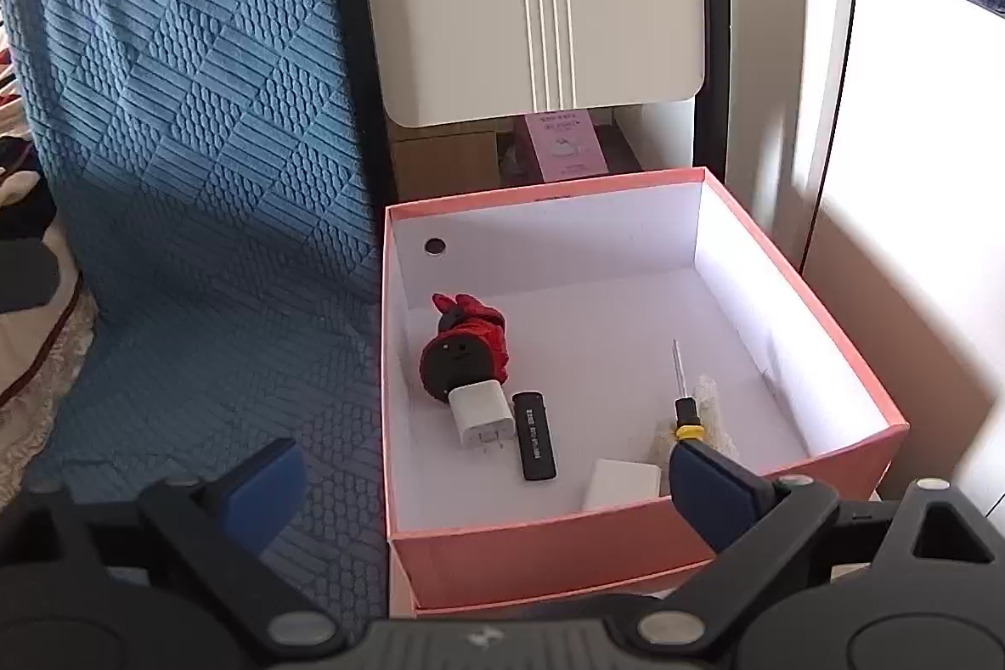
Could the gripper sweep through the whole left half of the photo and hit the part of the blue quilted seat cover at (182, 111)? yes
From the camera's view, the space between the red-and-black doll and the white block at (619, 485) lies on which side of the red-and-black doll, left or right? right
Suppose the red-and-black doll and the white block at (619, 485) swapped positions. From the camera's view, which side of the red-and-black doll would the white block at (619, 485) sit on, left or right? left
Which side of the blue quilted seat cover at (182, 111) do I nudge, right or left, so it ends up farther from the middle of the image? right
